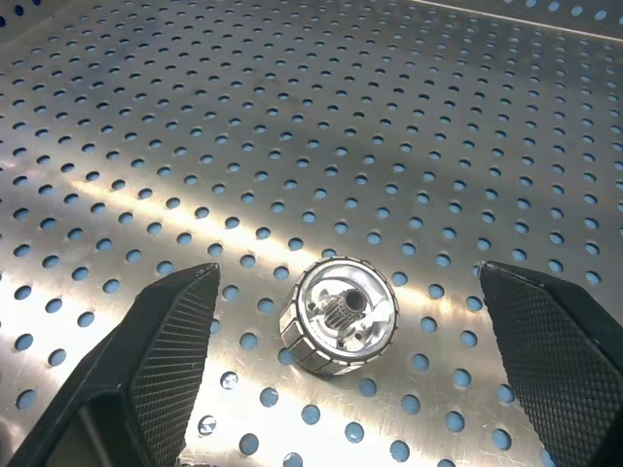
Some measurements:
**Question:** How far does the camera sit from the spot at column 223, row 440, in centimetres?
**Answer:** Its depth is about 16.4 centimetres.

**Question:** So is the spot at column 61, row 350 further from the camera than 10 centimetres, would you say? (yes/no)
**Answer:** yes

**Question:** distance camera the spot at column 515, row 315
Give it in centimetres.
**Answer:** Close to 8.6 centimetres.

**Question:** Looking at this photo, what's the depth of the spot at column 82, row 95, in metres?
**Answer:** That's 0.274 metres.

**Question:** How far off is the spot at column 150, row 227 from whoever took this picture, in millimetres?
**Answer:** 217 millimetres or so.

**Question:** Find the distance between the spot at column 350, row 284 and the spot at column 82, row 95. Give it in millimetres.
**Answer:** I get 244 millimetres.

